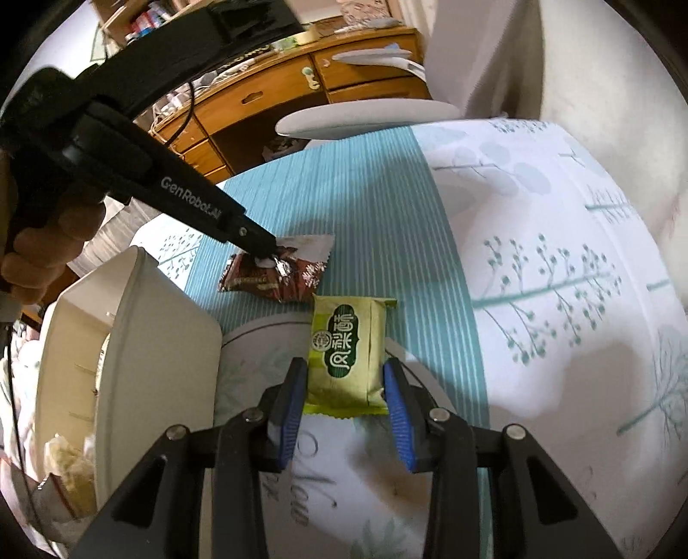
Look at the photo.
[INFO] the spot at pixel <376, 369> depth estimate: 11.9 cm.
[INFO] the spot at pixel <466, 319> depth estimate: 13.4 cm.
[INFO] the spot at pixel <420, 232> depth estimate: 16.8 cm.
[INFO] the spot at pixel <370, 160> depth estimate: 22.0 cm.
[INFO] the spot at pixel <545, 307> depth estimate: 12.1 cm.
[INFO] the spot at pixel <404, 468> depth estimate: 10.7 cm.
